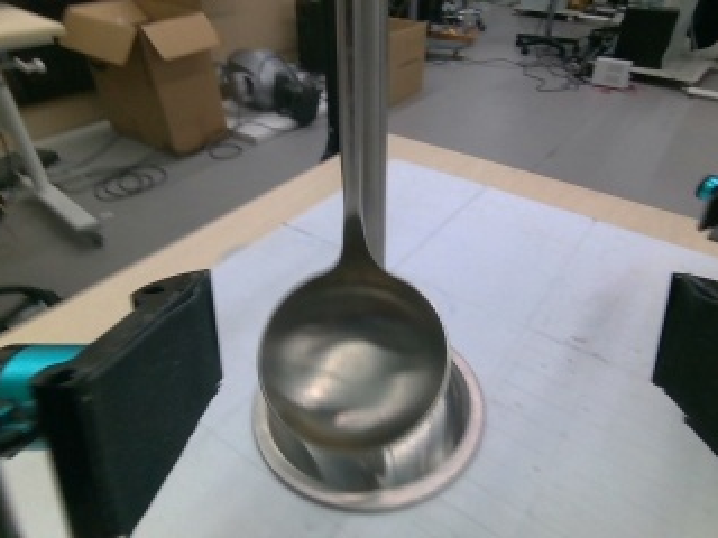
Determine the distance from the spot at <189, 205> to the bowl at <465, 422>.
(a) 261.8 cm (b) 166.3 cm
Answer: (b)
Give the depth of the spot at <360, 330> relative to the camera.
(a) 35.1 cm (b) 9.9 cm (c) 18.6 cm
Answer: (c)
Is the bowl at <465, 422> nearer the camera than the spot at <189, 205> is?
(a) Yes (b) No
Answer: (a)
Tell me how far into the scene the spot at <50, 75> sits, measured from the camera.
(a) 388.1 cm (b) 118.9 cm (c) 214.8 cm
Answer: (c)
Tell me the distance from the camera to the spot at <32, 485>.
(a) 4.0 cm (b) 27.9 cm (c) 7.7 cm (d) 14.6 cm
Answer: (b)
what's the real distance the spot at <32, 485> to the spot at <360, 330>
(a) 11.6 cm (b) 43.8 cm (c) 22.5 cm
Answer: (c)
